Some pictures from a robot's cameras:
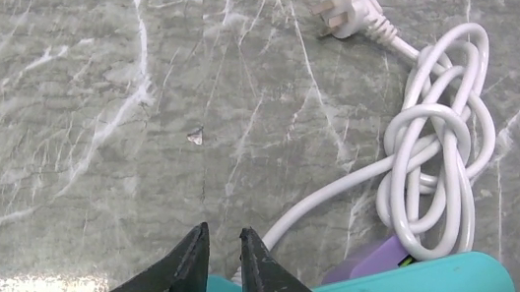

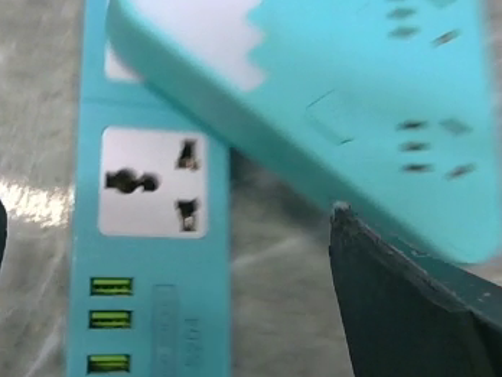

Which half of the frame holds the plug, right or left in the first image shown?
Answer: Right
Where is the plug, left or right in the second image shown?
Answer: Left
